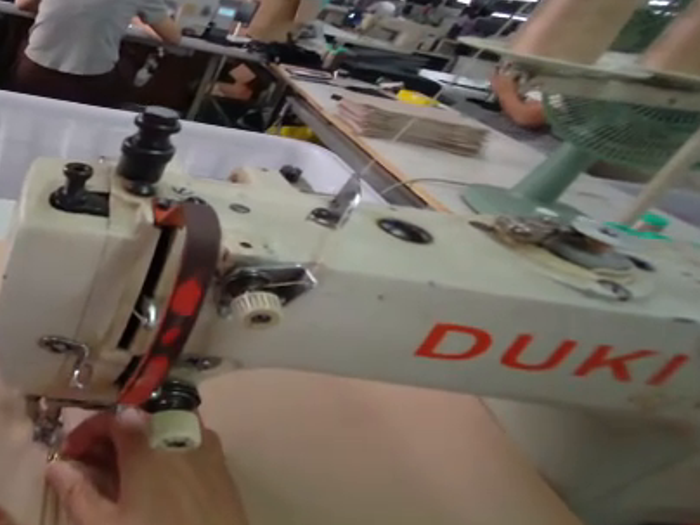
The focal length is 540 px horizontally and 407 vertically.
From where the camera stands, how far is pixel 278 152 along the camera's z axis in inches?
46.06

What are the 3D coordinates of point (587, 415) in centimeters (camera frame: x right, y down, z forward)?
(10.5, 9.7, 35.7)

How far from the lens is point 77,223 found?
15.4 centimetres

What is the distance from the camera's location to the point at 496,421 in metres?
0.407

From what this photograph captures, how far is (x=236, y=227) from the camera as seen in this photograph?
18.4 cm

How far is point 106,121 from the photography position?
103.3cm

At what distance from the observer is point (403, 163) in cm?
142.1

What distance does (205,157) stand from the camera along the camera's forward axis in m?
1.164

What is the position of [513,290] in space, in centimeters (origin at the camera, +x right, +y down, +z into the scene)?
(5.2, 1.1, 23.2)

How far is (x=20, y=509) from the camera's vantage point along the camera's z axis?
0.825ft

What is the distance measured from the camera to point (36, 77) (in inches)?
57.71

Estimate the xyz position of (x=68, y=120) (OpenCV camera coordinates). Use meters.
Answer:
(-0.564, -0.394, 0.994)
